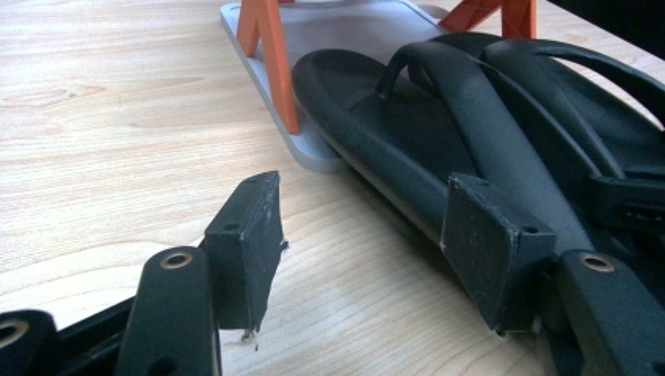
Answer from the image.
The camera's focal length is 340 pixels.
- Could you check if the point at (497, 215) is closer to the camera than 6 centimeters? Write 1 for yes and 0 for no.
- 0
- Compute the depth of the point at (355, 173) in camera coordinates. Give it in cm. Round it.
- 23 centimeters
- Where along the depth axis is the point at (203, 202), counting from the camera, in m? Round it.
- 0.20 meters
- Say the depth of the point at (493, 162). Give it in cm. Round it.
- 14 centimeters
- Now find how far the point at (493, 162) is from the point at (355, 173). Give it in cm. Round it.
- 10 centimeters
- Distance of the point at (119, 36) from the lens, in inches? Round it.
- 12 inches
